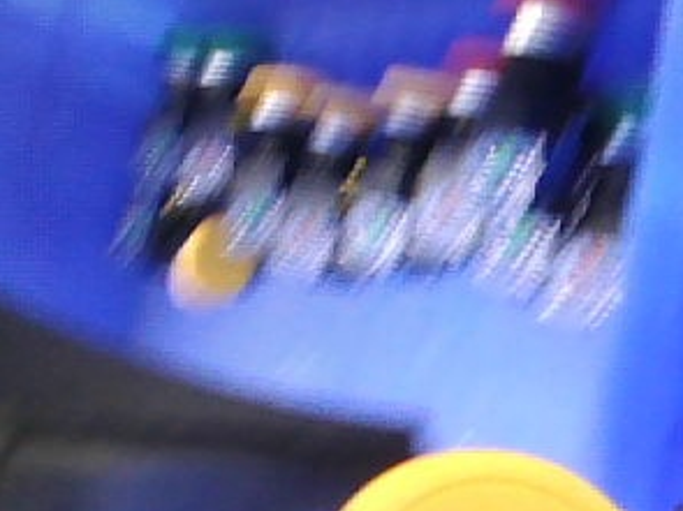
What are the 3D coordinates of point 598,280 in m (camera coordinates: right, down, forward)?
(0.087, 0.008, 0.379)

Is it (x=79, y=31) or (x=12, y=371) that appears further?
(x=79, y=31)

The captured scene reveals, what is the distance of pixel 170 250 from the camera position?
0.561 metres

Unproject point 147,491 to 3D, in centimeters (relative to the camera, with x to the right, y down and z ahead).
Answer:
(-2.7, 3.3, 16.4)

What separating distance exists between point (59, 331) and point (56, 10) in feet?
1.412

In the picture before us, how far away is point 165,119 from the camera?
584 millimetres

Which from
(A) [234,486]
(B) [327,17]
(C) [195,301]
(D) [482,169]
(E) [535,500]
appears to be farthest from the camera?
(C) [195,301]

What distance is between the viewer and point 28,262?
57.3 centimetres

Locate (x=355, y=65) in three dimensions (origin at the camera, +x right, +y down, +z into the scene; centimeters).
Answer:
(0.7, -8.7, 53.2)

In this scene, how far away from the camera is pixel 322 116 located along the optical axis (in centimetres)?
49.7

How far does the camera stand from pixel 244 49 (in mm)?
560

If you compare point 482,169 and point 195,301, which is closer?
point 482,169

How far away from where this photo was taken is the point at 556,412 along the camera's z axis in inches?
16.20

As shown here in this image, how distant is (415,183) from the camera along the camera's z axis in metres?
0.455

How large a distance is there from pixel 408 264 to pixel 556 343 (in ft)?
0.252

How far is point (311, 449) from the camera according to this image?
16.5 cm

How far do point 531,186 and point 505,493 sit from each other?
0.278 metres

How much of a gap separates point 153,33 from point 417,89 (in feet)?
0.638

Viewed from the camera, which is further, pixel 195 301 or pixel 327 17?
pixel 195 301

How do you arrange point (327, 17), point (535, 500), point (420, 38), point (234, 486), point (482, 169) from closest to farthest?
point (535, 500), point (234, 486), point (482, 169), point (420, 38), point (327, 17)

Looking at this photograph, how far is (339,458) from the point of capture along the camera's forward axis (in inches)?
6.54

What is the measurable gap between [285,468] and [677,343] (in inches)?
3.08

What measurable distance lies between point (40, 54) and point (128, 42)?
0.151 ft
